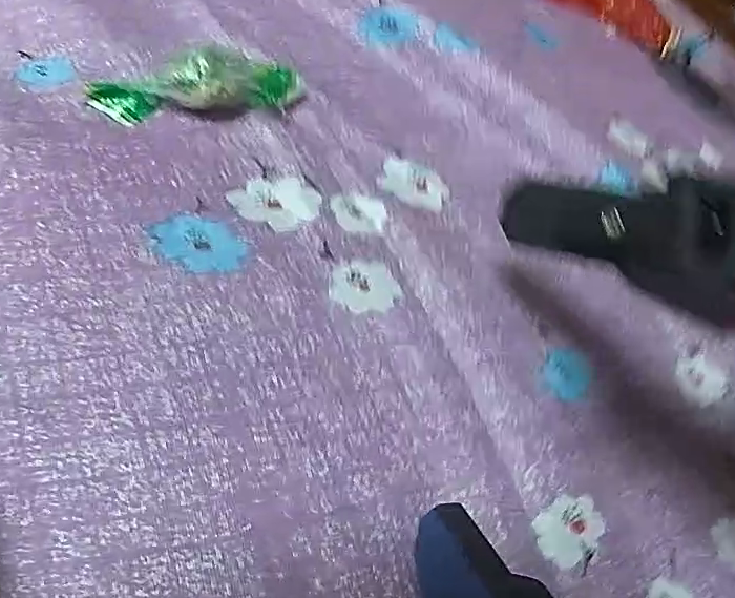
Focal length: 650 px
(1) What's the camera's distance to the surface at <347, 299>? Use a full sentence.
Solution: The surface at <347, 299> lies at roughly 0.169 m from the camera.
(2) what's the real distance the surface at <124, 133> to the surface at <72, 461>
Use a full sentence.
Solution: The surface at <72, 461> lies at a distance from the surface at <124, 133> of about 0.108 m.
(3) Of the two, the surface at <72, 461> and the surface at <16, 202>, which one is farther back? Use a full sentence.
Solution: Of the two, the surface at <72, 461> and the surface at <16, 202>, the farther is the surface at <16, 202>.
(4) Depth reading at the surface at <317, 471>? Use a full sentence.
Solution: In camera coordinates, the surface at <317, 471> has a depth of 0.136 m.
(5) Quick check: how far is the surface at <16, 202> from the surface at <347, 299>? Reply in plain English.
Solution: Straight-line distance, the surface at <16, 202> to the surface at <347, 299>: 0.092 m.
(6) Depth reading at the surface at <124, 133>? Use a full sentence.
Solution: The distance from the camera to the surface at <124, 133> comes out to 0.184 m.
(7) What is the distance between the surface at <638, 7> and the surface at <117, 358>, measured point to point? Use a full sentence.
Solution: Going straight from the surface at <638, 7> to the surface at <117, 358> covers 0.433 m.
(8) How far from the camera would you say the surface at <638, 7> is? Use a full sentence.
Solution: The estimated depth of the surface at <638, 7> from the camera is 0.405 m.
